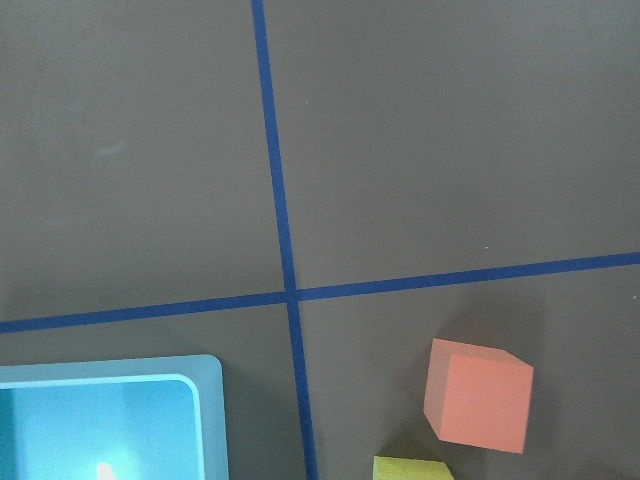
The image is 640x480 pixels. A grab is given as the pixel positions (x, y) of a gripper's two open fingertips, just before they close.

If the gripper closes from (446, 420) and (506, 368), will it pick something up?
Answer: No

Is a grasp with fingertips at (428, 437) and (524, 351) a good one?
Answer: Yes

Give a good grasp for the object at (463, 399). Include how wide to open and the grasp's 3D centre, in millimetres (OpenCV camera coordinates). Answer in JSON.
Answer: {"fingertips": [[431, 437], [516, 344]], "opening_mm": 85, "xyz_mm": [104, 101, 315]}

